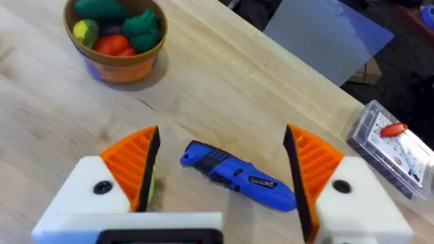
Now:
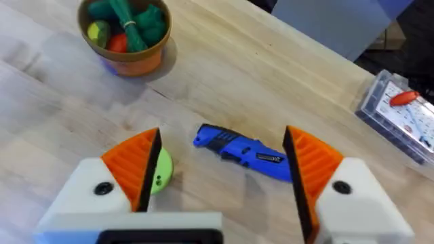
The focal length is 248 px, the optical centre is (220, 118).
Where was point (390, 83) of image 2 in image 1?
[380, 113]
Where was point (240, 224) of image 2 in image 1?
out of view
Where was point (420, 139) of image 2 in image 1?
[409, 173]
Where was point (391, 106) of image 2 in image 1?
[381, 136]
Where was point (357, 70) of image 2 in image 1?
[347, 98]
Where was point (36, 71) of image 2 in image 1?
[5, 67]
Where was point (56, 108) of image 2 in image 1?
[24, 110]
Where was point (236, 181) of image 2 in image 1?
[223, 207]
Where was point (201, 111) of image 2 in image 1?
[190, 127]
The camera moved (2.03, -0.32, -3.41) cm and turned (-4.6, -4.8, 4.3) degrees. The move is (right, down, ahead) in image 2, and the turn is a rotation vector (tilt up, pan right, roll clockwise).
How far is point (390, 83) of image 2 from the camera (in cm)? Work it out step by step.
Match in image 1: (380, 113)
Lens distortion: small
Without the rotation = (380, 113) rotated by (4.6, 4.8, -4.3) degrees = (411, 78)
Disparity in x = 411 − 390 = 21 px
Pixels from centre = 411 − 220 = 191 px
Depth = (focal length × move right − pixels from centre × move ahead) ÷ disparity = (248 × 2.03 − 191 × (-3.41)) ÷ 21 = (503.44 − (-651.31)) ÷ 21 = 1154.75 ÷ 21 = 55.0 cm
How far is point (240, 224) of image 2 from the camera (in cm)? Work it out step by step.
Match in image 1: out of view, so can't triangulate
Depth ≈ 41.9 cm
